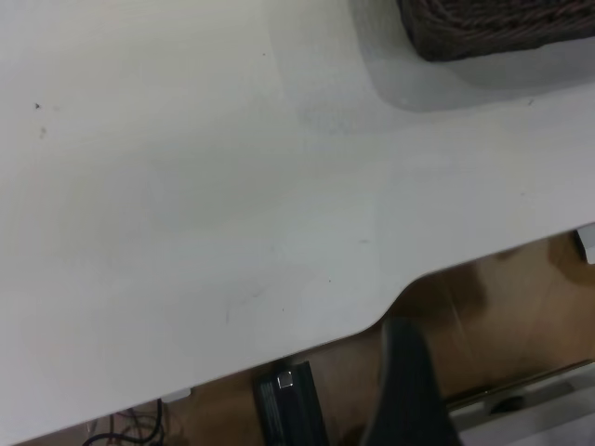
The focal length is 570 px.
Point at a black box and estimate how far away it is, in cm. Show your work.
Position in the image: (288, 409)
Opposite edges: (259, 417), (319, 402)
Apparent size = √((319 - 259)² + (417 - 402)²) = 62 px
Physical size ≈ 12.2 cm
Distance = focal length × physical size / apparent size = 570 × 12.2 / 62 = 112.2 cm
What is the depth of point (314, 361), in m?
1.20
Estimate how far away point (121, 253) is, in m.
0.41
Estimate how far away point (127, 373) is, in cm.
38.7
